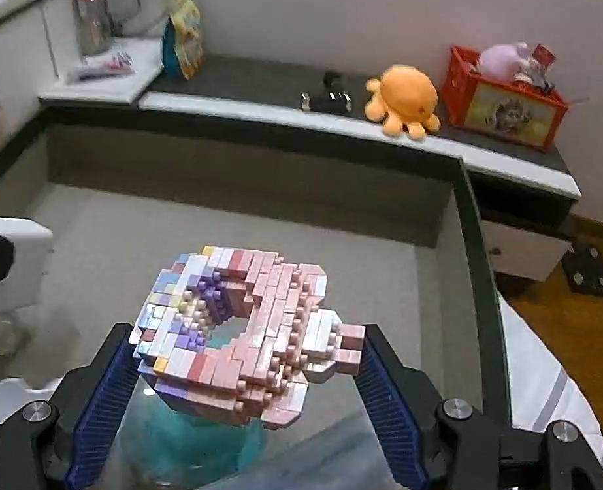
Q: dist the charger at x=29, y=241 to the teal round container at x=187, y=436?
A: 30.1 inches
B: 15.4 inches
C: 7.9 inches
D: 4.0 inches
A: D
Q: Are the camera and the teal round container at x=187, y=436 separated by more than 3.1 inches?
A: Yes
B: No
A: A
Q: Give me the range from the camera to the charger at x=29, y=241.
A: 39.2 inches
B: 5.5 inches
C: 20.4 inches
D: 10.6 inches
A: B
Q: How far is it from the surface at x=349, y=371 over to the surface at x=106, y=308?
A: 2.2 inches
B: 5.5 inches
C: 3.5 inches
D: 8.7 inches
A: B
